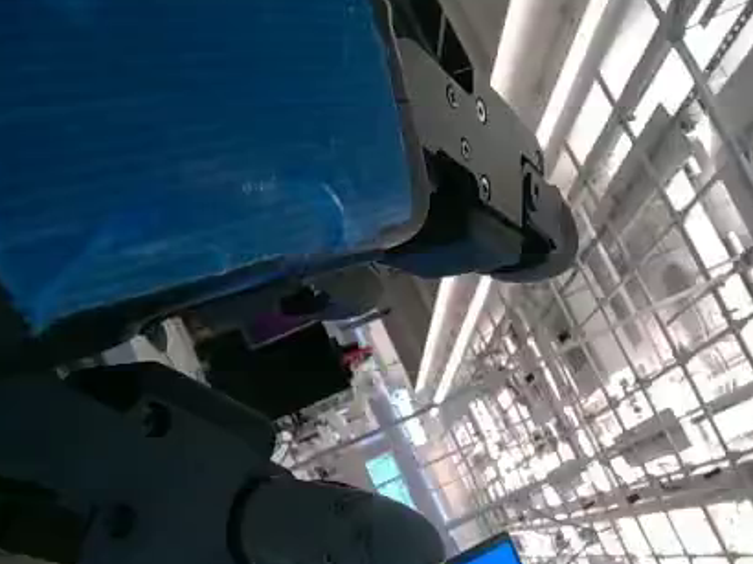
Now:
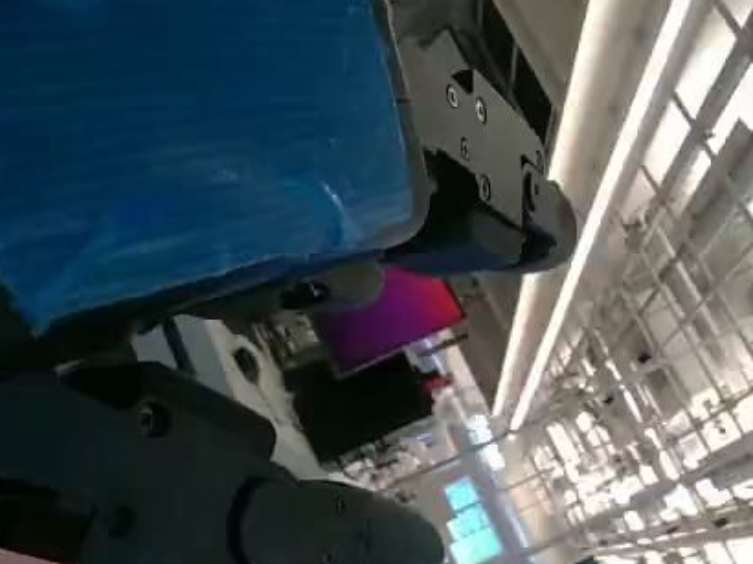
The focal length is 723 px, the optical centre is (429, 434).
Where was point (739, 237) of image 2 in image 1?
[656, 220]
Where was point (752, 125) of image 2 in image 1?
[671, 110]
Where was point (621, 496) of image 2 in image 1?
[540, 473]
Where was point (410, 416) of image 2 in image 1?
[330, 389]
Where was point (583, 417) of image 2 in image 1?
[504, 394]
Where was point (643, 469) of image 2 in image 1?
[561, 446]
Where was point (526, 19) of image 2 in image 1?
out of view
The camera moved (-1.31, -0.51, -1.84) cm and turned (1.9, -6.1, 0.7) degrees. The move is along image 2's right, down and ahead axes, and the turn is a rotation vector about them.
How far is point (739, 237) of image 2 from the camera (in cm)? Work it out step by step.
Same point in image 1: (656, 220)
Lens distortion: small
With the camera's turn undone = (656, 220) rotated by (-1.9, 6.1, -0.7) degrees = (739, 235)
Parallax in y = 235 - 237 = -2 px, too small to triangulate
Depth by eye ≈ 365.7 cm
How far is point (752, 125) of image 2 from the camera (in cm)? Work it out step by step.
Same point in image 1: (671, 110)
Lens distortion: small
With the camera's turn undone = (671, 110) rotated by (-1.9, 6.1, -0.7) degrees = (752, 122)
Parallax in y = 122 - 125 = -3 px, too small to triangulate
Depth by eye ≈ 316.5 cm
